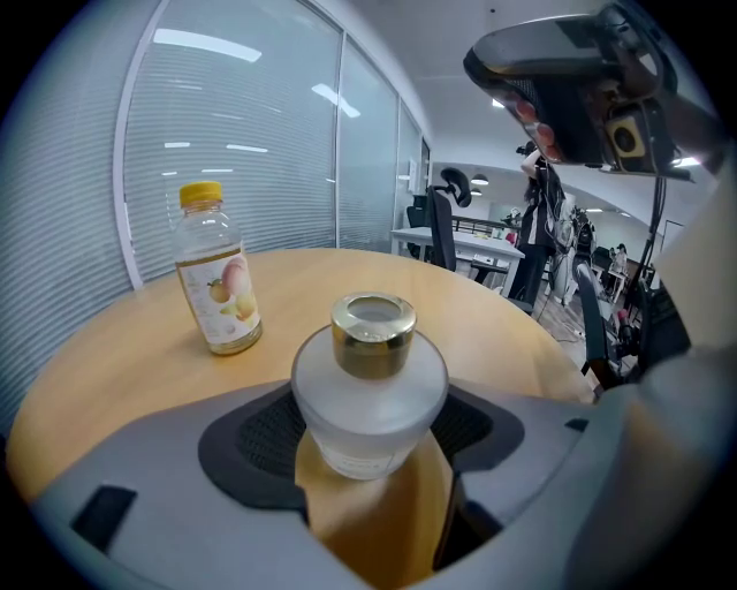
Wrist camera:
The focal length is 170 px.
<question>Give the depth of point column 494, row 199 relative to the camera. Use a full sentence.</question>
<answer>The depth of point column 494, row 199 is 142.3in.</answer>
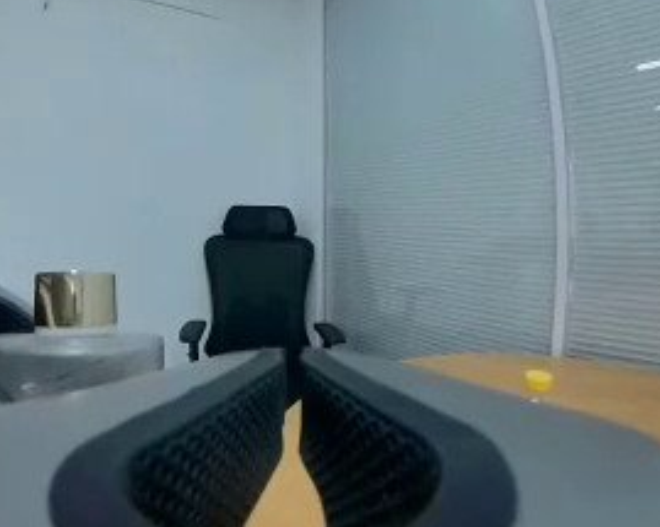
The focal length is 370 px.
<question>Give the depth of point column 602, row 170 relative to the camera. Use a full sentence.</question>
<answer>The depth of point column 602, row 170 is 34.9in.</answer>
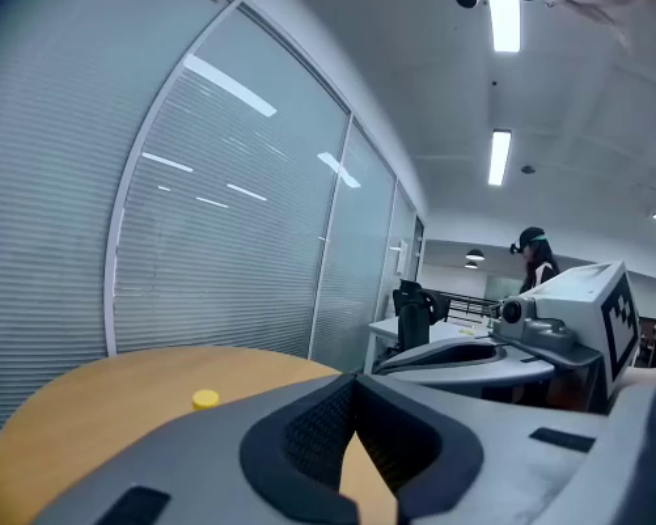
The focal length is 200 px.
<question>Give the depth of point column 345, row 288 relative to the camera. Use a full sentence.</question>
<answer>The depth of point column 345, row 288 is 64.0in.</answer>
